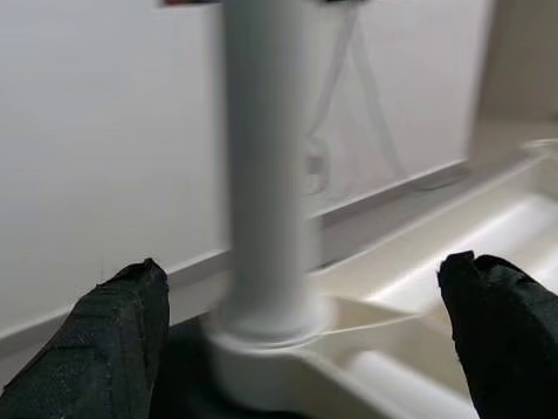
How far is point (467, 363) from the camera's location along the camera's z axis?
3.57 inches

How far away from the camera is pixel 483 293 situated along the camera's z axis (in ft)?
0.282

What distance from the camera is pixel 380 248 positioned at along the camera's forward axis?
0.857ft

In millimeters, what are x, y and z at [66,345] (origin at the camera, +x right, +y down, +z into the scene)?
(-31, 20, 68)

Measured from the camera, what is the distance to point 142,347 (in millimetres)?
82

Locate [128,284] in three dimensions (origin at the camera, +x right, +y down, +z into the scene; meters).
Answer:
(-0.029, 0.014, 0.088)

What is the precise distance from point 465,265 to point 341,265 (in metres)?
0.142

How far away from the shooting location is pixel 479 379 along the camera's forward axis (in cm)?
8.6

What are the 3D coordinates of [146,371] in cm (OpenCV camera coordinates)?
(-2.4, 3.0, 8.5)

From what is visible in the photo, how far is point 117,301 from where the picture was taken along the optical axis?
8.1cm

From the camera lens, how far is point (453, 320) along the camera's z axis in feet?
0.325

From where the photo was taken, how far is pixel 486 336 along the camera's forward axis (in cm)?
8.4

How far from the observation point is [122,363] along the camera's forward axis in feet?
0.237

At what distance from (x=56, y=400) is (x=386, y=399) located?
128 mm
